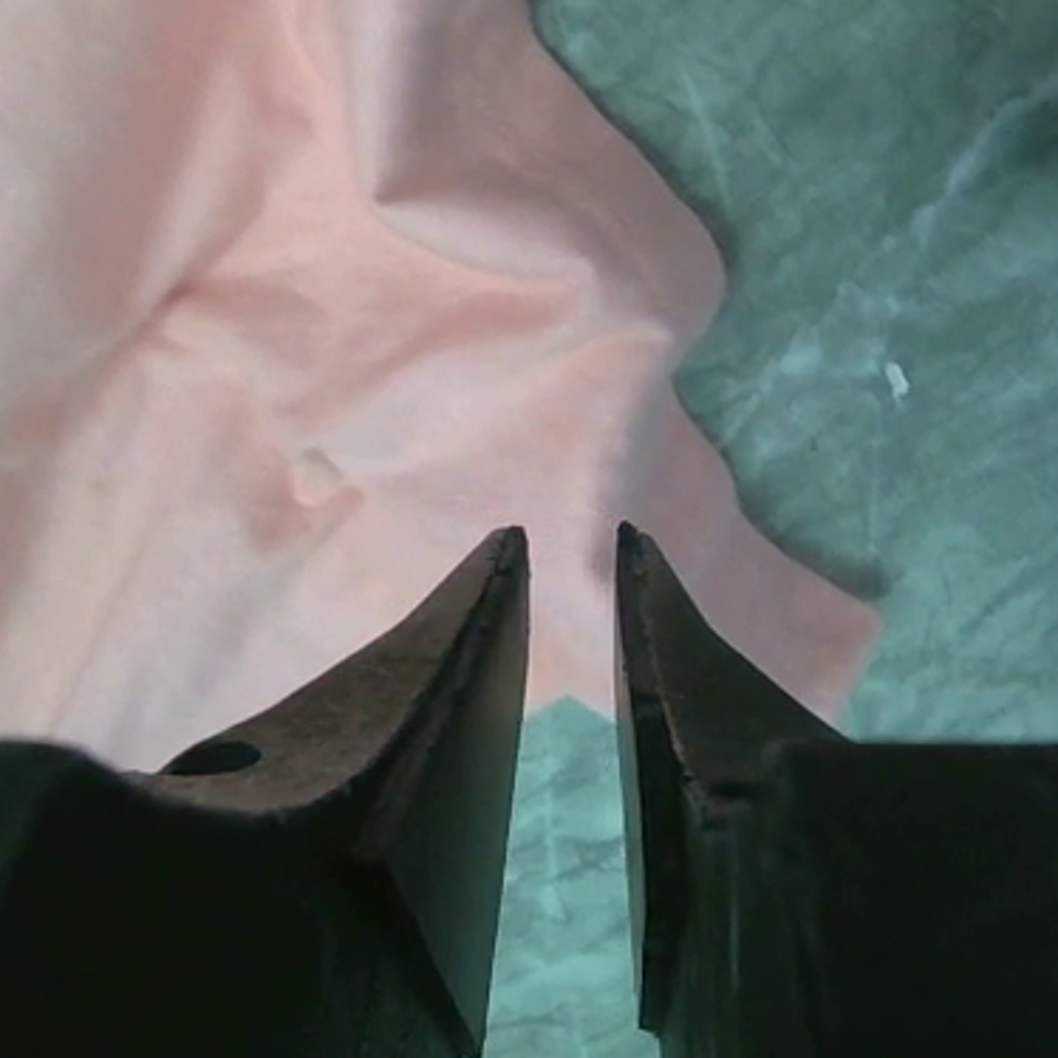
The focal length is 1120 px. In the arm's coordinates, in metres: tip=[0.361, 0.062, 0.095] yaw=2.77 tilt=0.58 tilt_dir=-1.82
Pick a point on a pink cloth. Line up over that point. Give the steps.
Pink cloth: at (168, 250)
Going straight down, the gripper lands at: (610, 415)
Offset right in the image: about -0.090 m
Offset up in the image: about 0.028 m
Image right, in the arm's axes = (cos(yaw), sin(yaw)) = (cos(2.77), sin(2.77)) = (-0.932, 0.363)
Image up, in the arm's axes = (-sin(yaw), cos(yaw)) = (-0.363, -0.932)
Move = offset right * image right + offset up * image up = -0.090 * (-0.932, 0.363) + 0.028 * (-0.363, -0.932) = (0.074, -0.059) m
Target = tip + move = (0.361, 0.062) + (0.074, -0.059) = (0.435, 0.003) m
Length of the move = sqrt(0.074^2 + (-0.059)^2) = 0.095 m
Lined up already (within 0.02 m)? 0.095 >= 0.02, so no
